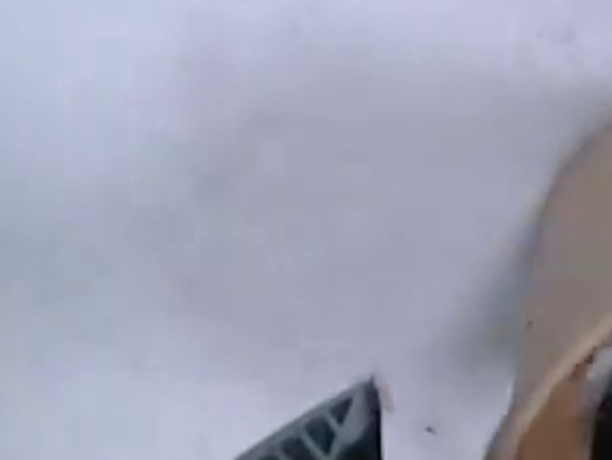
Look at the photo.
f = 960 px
what depth is the spot at pixel <533, 60> at
A rough figure will do. -> 166 millimeters
i need the depth for the spot at pixel <544, 110>
A rough figure will do. -> 168 millimeters
Quick sanity check: the spot at pixel <37, 414> more than 160 millimeters out from the camera? (Y/N) -> Y
Estimate depth: the spot at pixel <315, 20>. A rough figure will do. -> 172 millimeters
distance from camera to the spot at pixel <469, 296>? A rough figure will do. -> 182 millimeters
how far is the spot at pixel <533, 60> from the spot at pixel <37, 414> in real life
A rough figure will do. -> 122 millimeters
Distance of the spot at pixel <142, 131> from the lens? A rough figure will do. -> 184 millimeters
